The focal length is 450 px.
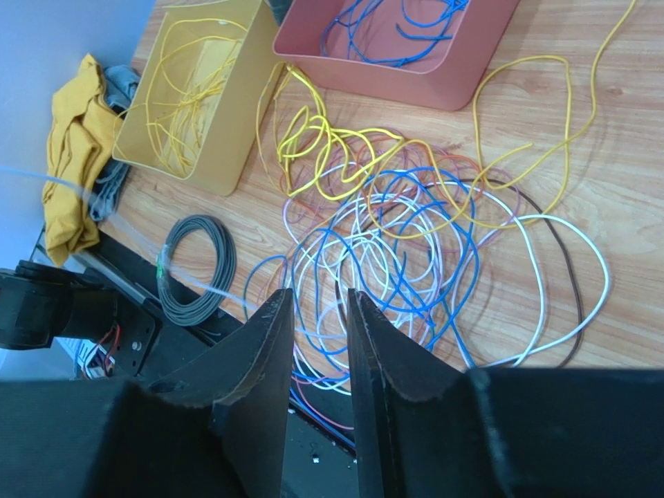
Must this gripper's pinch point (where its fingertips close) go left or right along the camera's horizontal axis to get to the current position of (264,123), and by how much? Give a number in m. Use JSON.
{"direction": "left", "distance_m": 0.069}

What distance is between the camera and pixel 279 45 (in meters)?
0.411

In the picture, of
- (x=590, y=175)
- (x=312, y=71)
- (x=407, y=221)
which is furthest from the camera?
(x=312, y=71)

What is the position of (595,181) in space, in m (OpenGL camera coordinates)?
(0.167, 0.043, -0.284)

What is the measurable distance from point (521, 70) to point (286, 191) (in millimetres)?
227

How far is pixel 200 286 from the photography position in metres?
0.477

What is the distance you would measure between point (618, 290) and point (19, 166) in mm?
812

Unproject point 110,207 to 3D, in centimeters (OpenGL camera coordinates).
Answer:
(-31.1, 5.9, -61.4)

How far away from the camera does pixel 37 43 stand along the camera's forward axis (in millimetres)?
659

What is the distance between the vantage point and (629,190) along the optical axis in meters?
0.273

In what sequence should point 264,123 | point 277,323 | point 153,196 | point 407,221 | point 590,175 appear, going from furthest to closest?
point 153,196 → point 264,123 → point 407,221 → point 590,175 → point 277,323

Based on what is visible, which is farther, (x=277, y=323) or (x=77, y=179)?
(x=77, y=179)

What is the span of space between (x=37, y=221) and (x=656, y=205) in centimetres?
84.0

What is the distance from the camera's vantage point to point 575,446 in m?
0.031

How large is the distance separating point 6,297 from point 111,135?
0.817 feet

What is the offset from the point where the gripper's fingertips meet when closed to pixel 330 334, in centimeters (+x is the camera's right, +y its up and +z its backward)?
(0.3, -5.4, -22.0)

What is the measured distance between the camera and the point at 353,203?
387 mm

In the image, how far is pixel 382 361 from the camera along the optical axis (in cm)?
8.4

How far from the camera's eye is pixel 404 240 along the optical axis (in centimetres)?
34.9

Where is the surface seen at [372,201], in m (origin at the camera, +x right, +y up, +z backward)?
(0.034, 0.040, -0.376)

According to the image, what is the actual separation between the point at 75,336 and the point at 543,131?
0.512m

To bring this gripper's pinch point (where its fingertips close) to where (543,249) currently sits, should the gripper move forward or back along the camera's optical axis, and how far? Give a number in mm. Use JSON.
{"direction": "forward", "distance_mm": 142}

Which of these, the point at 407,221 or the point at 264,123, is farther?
the point at 264,123

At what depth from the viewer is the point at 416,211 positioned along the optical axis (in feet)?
1.143

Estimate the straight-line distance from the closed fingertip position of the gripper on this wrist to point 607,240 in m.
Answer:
0.213

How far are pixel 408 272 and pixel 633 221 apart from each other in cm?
14.6

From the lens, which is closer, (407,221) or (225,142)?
(407,221)
